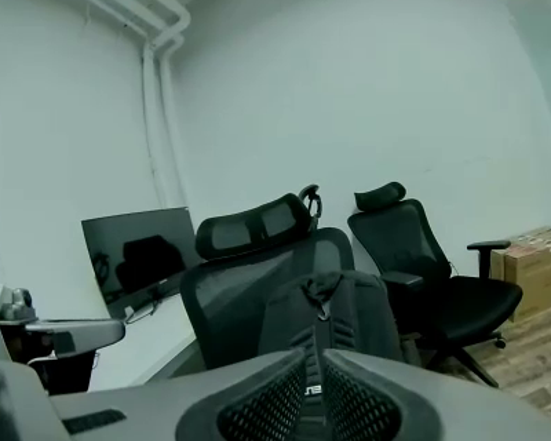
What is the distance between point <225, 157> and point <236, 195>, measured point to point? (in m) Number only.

0.328

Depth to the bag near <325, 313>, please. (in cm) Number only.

43.8

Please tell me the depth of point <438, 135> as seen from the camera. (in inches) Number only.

48.9

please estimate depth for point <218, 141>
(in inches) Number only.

68.3

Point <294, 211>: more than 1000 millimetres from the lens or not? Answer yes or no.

no

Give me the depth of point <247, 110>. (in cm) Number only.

167.0

